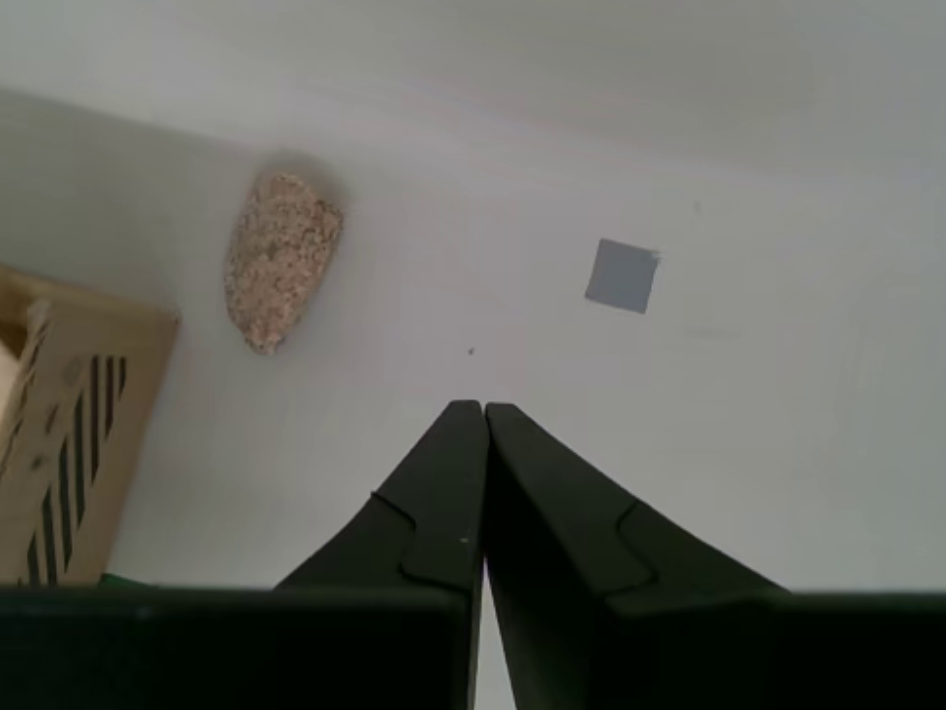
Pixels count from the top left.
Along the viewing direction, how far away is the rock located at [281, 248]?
29.5 cm from the camera.

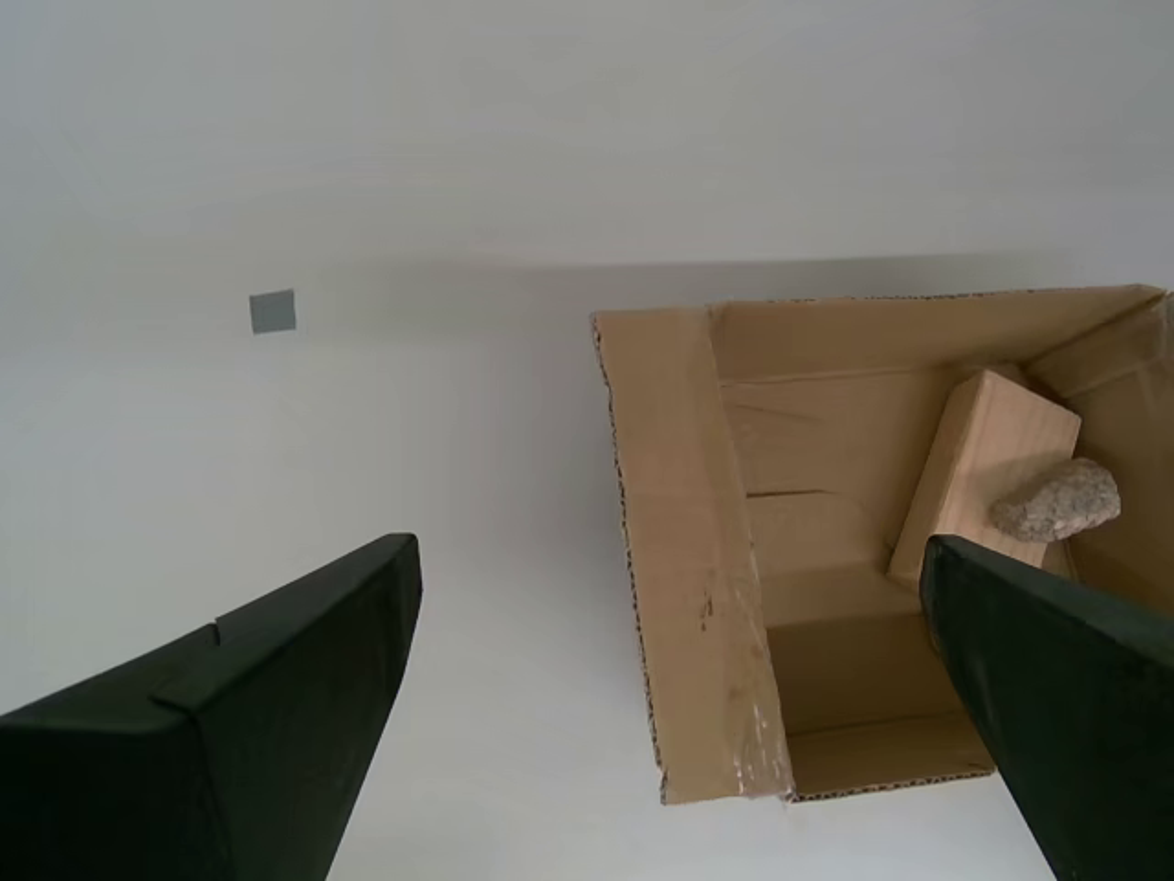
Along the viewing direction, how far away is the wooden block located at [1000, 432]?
38.0 cm from the camera.

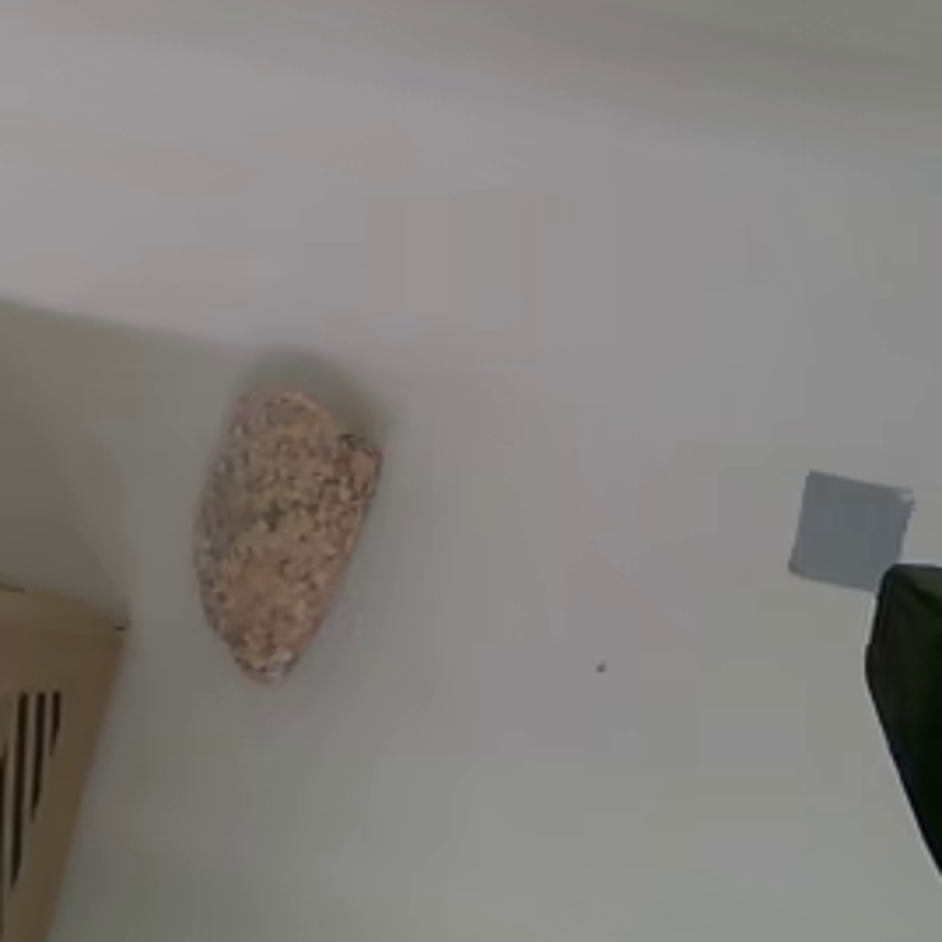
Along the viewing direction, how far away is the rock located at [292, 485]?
34.0 cm from the camera.

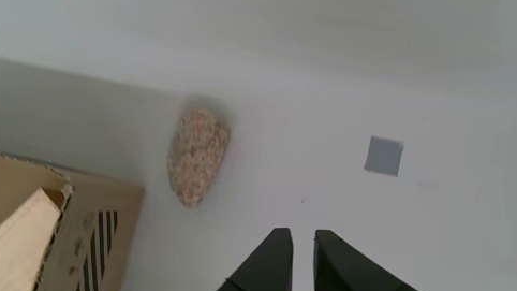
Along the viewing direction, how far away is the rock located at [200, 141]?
30.2 cm from the camera.

